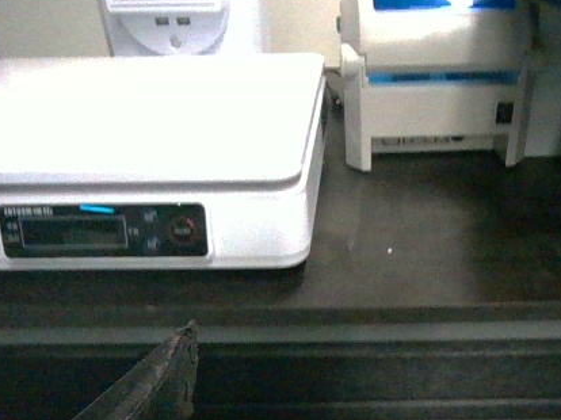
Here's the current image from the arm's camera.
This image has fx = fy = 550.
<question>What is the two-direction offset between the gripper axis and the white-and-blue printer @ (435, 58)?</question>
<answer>right 1.9 in; down 1.9 in</answer>
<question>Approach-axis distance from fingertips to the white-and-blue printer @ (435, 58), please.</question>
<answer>around 16.0 in</answer>
